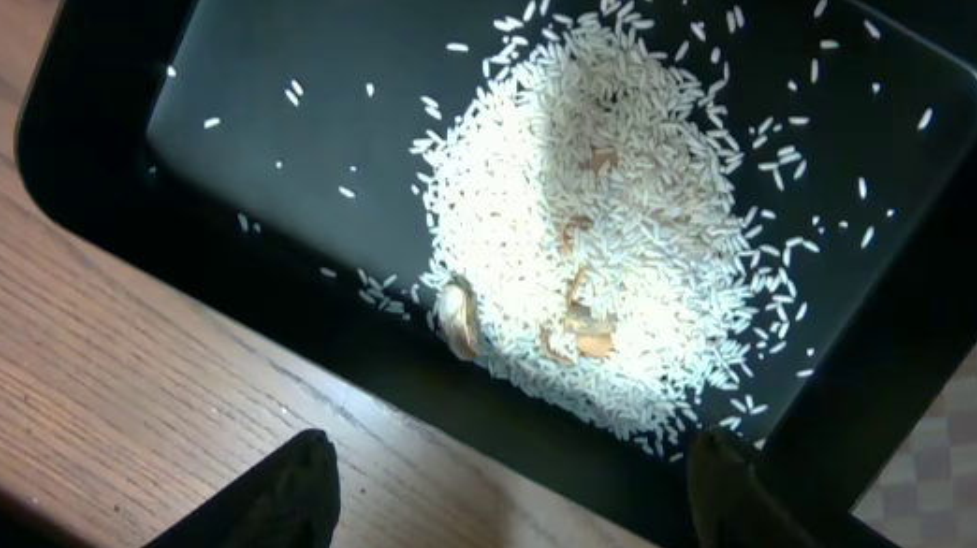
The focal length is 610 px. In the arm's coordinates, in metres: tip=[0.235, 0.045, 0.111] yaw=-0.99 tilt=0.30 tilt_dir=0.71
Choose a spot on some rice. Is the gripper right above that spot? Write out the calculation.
Rice: at (588, 245)
Where the gripper would land: (519, 292)
Offset right in the image ≈ 0.023 m
Offset up in the image ≈ 0.017 m
Image right, in the arm's axes = (cos(yaw), sin(yaw)) = (cos(-0.99), sin(-0.99)) = (0.549, -0.836)
Image up, in the arm's axes = (-sin(yaw), cos(yaw)) = (0.836, 0.549)
Move = offset right × image right + offset up × image up = 0.023 × (0.549, -0.836) + 0.017 × (0.836, 0.549) = (0.027, -0.010) m
Goal = tip + move = (0.235, 0.045) + (0.027, -0.010) = (0.262, 0.035) m
Length of the move = √(0.027² + (-0.010)²) = 0.029 m
Lined up (within 0.02 m)? 0.029 ≥ 0.02, so no
